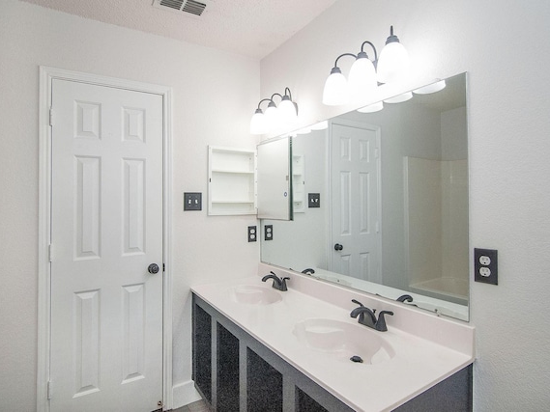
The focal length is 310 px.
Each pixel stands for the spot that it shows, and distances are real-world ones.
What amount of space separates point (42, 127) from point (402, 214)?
198cm

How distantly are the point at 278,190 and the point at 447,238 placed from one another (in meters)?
1.16

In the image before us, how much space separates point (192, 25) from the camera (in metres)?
1.99

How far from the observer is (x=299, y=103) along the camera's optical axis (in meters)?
2.06

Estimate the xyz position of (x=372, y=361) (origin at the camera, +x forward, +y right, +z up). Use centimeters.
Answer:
(120, 38, -60)

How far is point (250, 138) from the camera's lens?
2.43 m

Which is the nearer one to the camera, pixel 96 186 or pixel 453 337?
pixel 453 337

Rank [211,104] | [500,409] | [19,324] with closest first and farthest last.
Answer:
[500,409] → [19,324] → [211,104]

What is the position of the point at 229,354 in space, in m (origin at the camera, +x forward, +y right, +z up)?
(1.70, -0.25, -0.81)

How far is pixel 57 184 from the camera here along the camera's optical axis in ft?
5.94

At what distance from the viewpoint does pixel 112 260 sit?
1948 millimetres

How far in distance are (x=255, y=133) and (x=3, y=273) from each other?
67.1 inches

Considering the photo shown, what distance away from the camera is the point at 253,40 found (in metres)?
2.16

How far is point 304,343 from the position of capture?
1.41 meters

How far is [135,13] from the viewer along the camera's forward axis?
185cm

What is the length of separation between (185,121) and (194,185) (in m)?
0.45

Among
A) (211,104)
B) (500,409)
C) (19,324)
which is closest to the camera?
(500,409)

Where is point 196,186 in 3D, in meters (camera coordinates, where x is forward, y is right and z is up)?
(2.21, -0.55, 0.14)

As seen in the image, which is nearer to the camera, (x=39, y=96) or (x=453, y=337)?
(x=453, y=337)

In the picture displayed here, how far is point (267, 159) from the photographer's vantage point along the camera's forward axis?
7.60 feet

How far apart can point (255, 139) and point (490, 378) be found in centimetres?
199

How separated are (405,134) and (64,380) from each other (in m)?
2.28

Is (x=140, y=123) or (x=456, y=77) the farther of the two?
(x=140, y=123)
